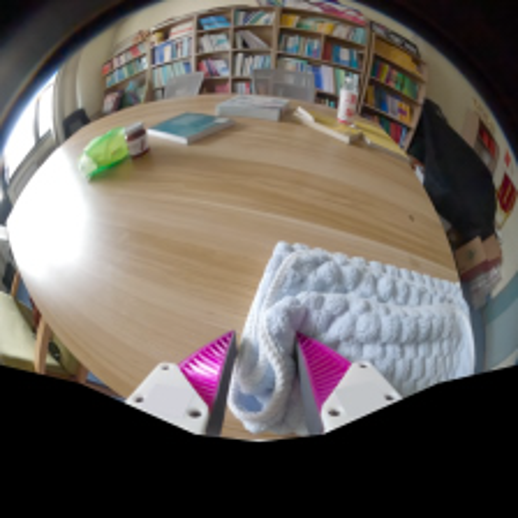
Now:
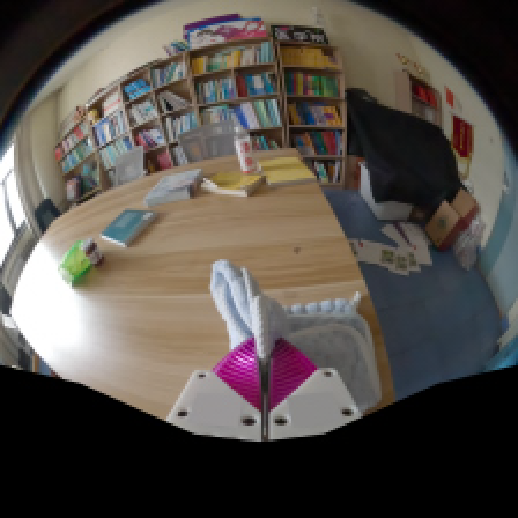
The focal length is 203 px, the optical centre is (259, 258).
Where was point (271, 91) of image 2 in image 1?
[355, 67]
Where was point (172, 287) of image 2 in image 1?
[268, 204]
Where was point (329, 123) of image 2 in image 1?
[400, 117]
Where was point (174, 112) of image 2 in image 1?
[249, 50]
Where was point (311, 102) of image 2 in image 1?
[389, 92]
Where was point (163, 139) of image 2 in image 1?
[227, 72]
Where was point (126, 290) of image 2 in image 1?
[182, 190]
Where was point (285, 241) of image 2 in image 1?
[399, 203]
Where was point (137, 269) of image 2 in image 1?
[205, 169]
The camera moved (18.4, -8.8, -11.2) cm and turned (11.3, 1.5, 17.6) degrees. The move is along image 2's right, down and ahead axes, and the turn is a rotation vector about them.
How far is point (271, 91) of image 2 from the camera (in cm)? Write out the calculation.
In image 1: (355, 67)
Lens distortion: too large to triangulate
Depth ~ 139.4 cm
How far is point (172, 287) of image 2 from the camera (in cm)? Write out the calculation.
In image 1: (268, 204)
Lens distortion: too large to triangulate
Depth ~ 42.3 cm
